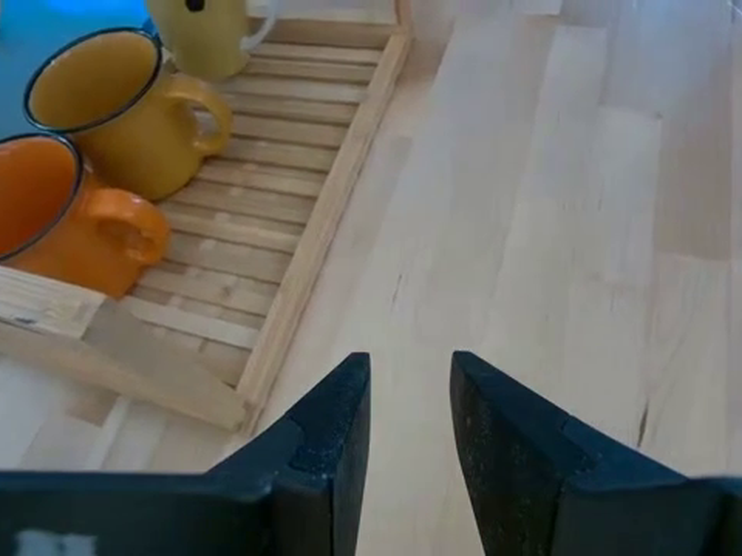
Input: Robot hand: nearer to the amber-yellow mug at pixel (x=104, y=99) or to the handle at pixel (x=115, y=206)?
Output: handle
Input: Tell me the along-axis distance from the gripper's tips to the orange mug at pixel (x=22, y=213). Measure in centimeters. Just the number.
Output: 26.0
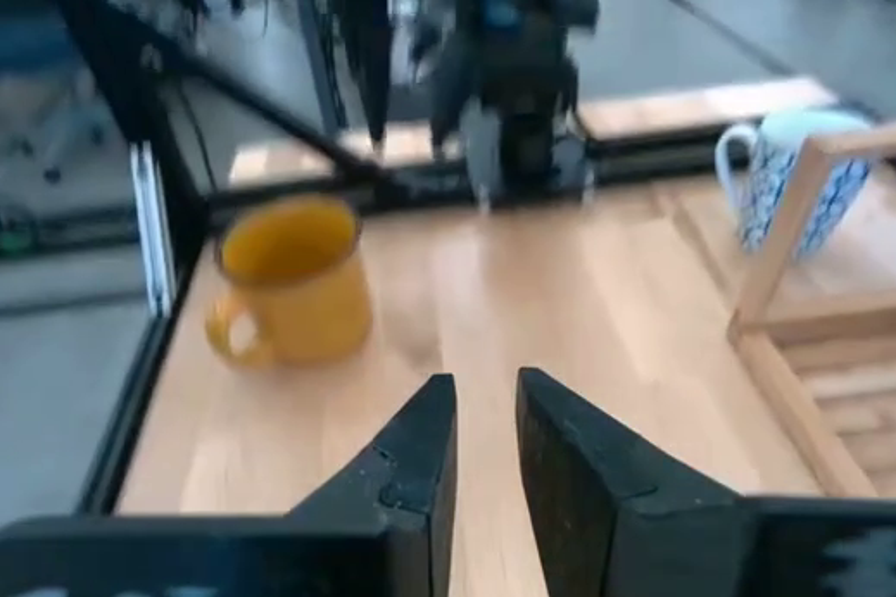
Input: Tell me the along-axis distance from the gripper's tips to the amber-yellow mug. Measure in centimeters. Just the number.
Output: 36.6
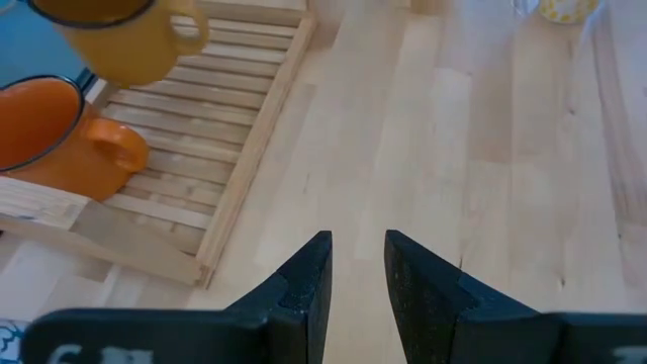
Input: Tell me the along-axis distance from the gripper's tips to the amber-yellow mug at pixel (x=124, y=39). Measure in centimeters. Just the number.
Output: 23.8
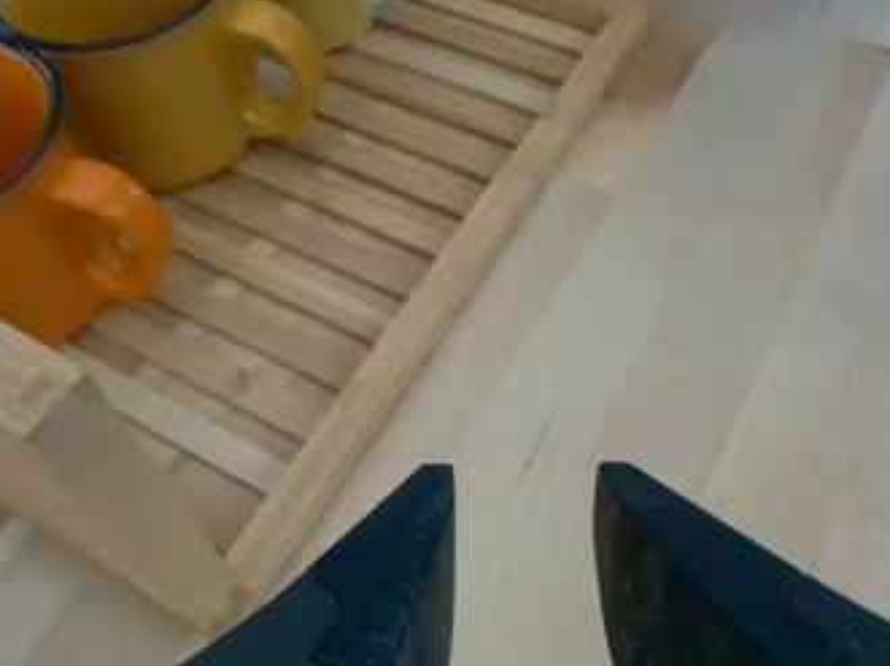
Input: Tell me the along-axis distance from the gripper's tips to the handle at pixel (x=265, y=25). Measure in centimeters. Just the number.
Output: 30.2
